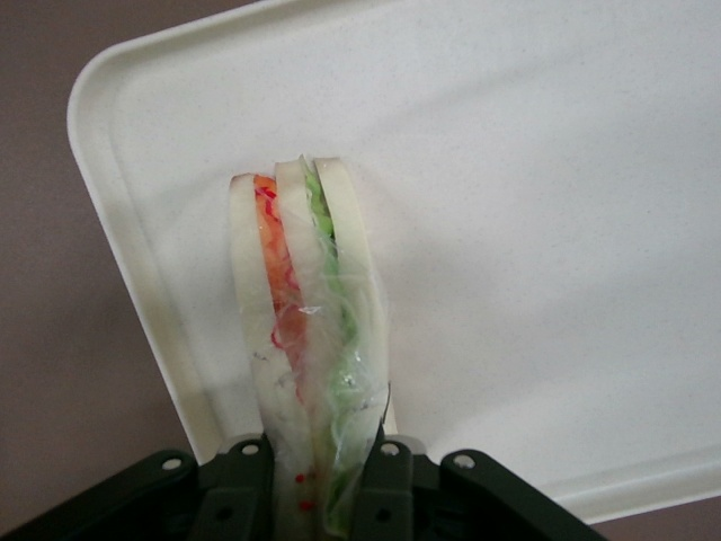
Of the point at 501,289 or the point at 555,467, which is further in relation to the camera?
the point at 555,467

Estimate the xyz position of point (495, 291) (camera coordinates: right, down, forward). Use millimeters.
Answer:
(61, 7, 201)

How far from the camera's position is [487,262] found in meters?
0.20

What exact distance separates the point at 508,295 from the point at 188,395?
158mm

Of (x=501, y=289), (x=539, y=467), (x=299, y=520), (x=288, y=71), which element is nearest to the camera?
(x=299, y=520)

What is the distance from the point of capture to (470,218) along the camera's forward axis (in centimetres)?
19.4

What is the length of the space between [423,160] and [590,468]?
6.99 inches

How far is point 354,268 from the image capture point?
0.452 ft

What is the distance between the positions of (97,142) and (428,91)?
14.1 centimetres

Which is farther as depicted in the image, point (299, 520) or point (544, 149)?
point (544, 149)

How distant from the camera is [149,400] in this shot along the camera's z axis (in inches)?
8.47

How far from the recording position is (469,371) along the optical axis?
0.689ft

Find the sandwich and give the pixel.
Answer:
(306, 339)

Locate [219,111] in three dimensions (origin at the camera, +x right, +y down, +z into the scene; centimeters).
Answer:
(-6.1, -7.0, 18.3)

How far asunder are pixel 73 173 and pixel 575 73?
0.719ft

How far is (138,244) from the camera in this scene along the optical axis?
19.2cm

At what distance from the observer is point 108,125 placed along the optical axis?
18.3 centimetres

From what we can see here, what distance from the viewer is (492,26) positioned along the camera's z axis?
0.18 metres
